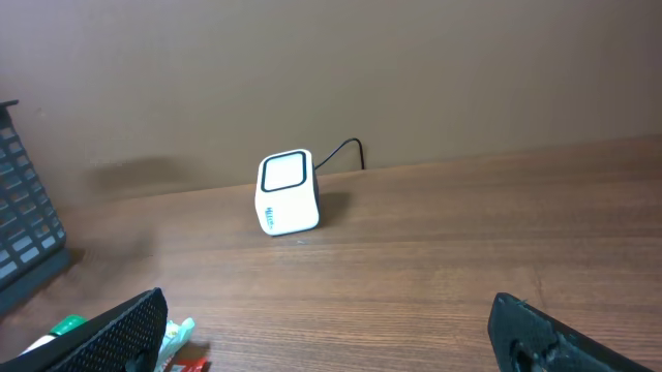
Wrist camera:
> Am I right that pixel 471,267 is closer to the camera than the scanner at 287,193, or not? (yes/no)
Yes
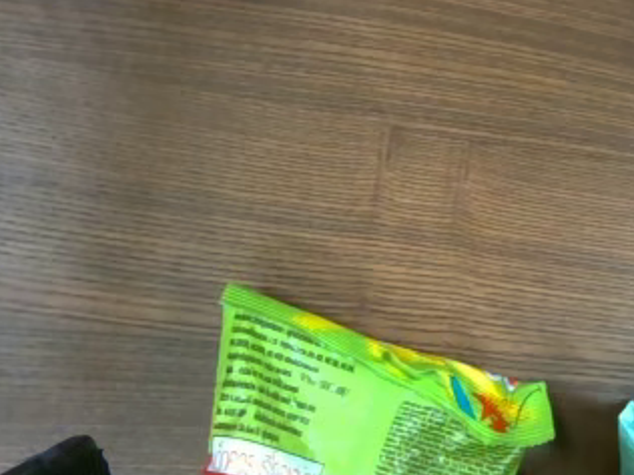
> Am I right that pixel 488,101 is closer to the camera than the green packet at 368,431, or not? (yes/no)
No
